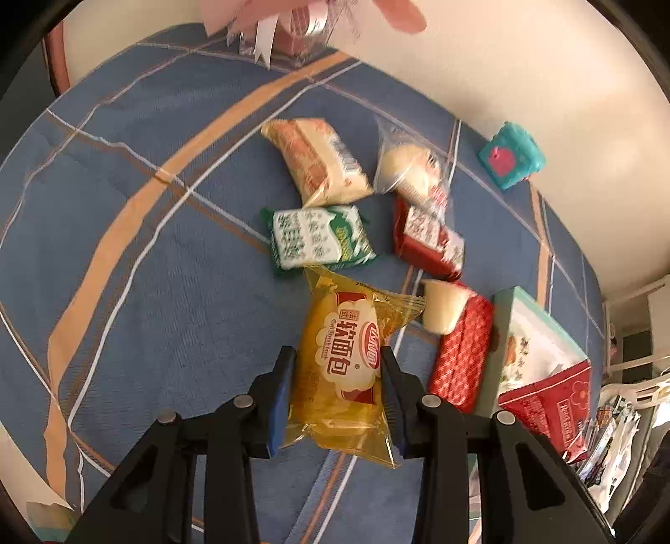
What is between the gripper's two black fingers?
A shiny yellow packet with a red and white label is between the fingers.
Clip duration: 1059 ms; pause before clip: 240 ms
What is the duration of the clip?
The clip lasts 1059 ms.
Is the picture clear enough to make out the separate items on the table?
Yes, the picture is clear enough to make out the separate items.
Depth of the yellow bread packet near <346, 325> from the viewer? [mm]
101 millimeters
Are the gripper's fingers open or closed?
Open
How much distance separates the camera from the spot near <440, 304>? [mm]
179 millimeters
